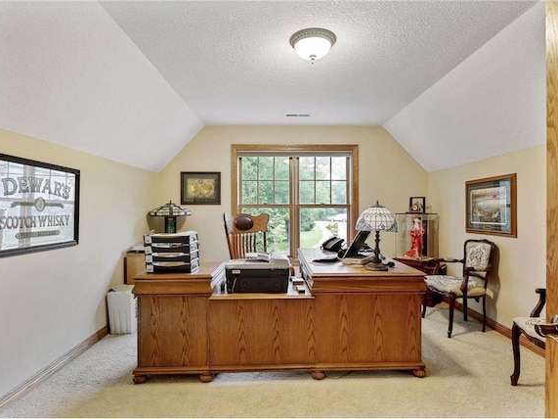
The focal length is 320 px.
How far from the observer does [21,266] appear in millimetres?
2222

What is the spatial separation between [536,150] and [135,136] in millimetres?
3936

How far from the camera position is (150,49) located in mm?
2481

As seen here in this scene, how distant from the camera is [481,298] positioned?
11.7 feet

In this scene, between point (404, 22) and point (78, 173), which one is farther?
point (78, 173)

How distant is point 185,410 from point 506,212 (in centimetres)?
337

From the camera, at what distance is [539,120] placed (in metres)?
2.63

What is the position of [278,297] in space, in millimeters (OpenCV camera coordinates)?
(-7, 651, 2377)

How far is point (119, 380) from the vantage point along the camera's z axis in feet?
7.99

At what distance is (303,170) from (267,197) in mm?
698

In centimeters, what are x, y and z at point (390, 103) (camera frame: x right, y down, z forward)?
(131, -125, 375)

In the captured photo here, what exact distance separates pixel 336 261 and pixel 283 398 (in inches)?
44.4

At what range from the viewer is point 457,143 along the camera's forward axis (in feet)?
12.1

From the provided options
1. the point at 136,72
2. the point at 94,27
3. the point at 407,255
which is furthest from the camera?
the point at 407,255

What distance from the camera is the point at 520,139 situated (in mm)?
2945

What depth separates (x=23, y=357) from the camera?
2.25 meters

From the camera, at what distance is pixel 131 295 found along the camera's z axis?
333cm

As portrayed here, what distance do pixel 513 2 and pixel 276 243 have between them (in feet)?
12.7

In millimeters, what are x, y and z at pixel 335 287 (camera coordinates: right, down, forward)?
(418, 573, 2348)

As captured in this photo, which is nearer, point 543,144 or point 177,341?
point 177,341

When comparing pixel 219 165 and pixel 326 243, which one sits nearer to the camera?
pixel 326 243

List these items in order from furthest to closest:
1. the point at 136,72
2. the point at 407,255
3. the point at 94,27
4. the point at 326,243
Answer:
the point at 407,255, the point at 326,243, the point at 136,72, the point at 94,27

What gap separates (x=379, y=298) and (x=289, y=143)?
9.71 feet
